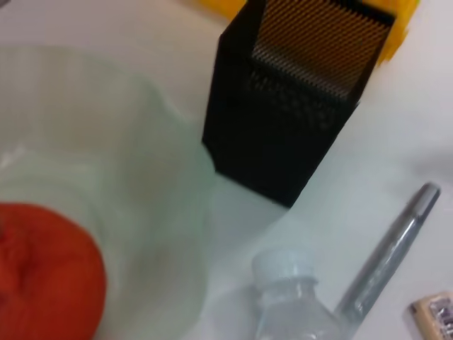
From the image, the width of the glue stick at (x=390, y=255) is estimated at 0.8 in.
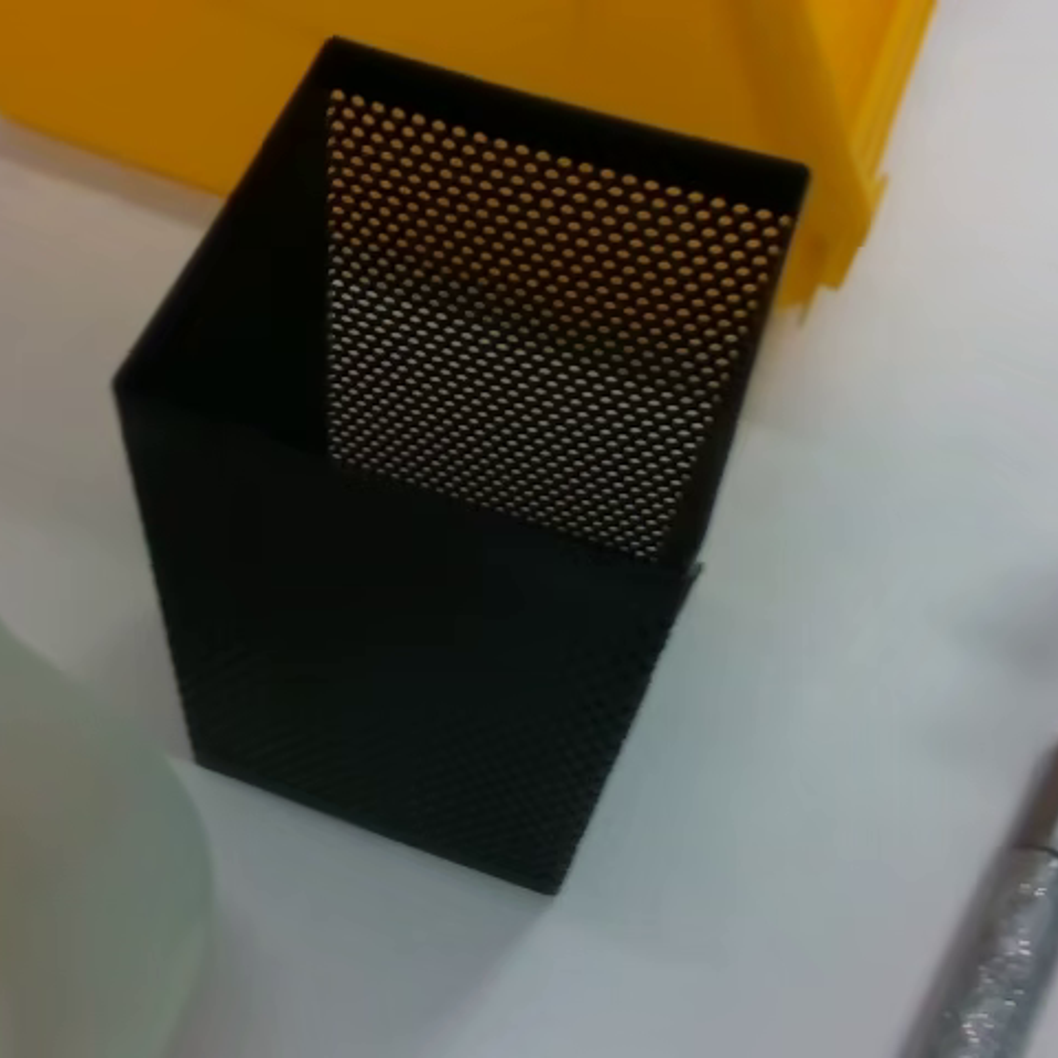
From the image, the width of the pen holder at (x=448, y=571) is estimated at 2.8 in.
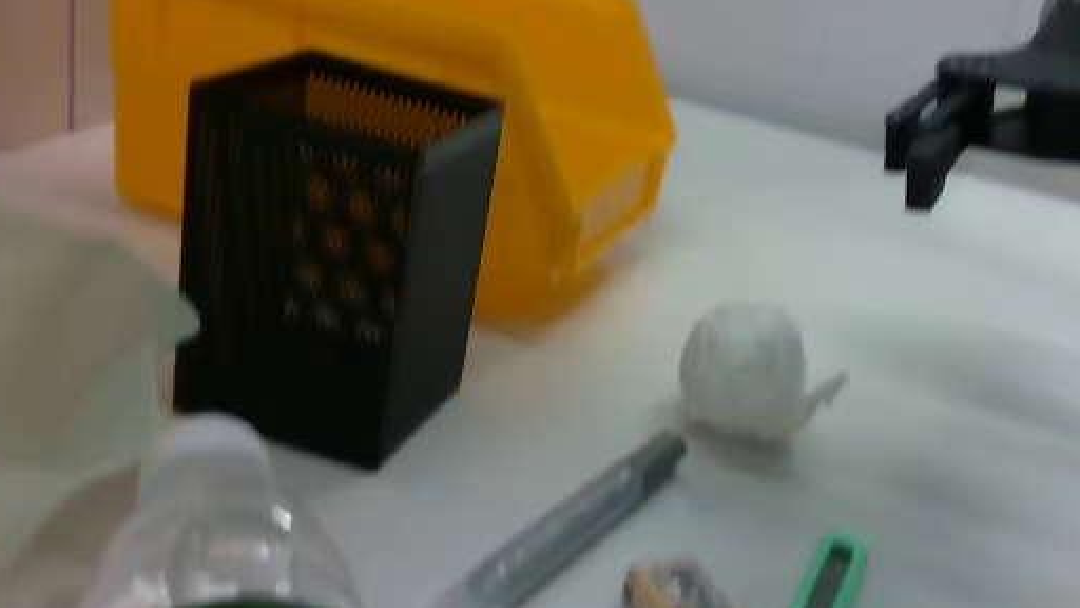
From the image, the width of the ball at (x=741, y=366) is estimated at 2.1 in.
